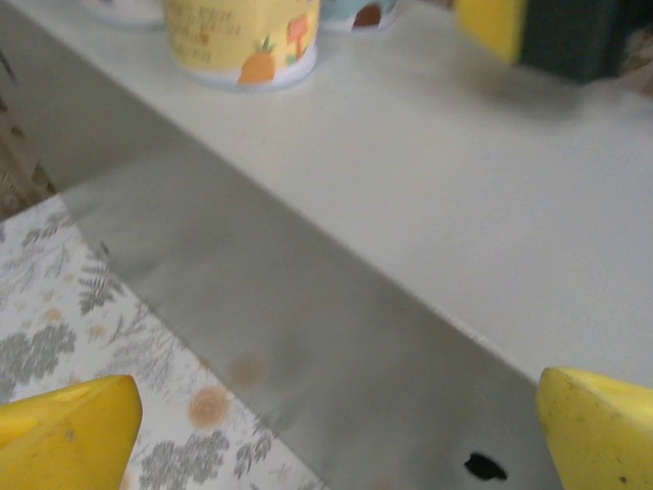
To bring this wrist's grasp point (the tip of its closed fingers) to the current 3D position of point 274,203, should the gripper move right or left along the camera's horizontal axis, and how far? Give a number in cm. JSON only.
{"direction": "left", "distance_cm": 2.2}

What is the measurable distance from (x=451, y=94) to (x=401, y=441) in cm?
17.8

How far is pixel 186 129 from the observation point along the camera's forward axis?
0.161m

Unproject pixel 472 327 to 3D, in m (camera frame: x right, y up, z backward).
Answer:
(0.043, -0.025, -0.120)

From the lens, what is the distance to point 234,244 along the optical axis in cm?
19.4

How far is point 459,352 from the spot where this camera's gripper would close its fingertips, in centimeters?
5.1

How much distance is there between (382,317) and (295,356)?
0.328ft

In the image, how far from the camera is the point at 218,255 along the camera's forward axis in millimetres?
216

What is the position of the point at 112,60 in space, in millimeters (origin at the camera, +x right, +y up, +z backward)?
(-102, 87, -185)

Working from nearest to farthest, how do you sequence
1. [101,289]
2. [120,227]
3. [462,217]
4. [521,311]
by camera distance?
[521,311] → [462,217] → [120,227] → [101,289]

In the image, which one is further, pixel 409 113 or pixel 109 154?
pixel 109 154

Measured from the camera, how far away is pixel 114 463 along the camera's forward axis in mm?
85

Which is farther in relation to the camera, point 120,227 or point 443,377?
point 120,227

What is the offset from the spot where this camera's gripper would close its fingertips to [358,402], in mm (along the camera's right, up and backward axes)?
(13, -47, -111)

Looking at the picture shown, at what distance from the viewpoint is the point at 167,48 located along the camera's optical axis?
0.649ft

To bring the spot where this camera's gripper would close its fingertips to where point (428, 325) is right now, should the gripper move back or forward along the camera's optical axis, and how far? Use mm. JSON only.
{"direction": "forward", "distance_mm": 35}

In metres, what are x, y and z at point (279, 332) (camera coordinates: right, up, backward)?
(-0.028, -0.048, -0.221)

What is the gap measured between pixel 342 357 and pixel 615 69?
0.575 ft

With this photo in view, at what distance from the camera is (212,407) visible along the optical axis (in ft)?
1.393

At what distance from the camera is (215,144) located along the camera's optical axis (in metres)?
0.158

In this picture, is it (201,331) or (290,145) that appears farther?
(201,331)

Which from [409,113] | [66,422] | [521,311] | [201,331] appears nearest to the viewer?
[66,422]

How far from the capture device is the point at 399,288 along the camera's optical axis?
128mm

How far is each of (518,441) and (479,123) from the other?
138 millimetres

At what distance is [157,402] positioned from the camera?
1.381 feet

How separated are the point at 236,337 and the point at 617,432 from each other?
0.251 meters

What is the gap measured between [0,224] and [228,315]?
1.537 ft
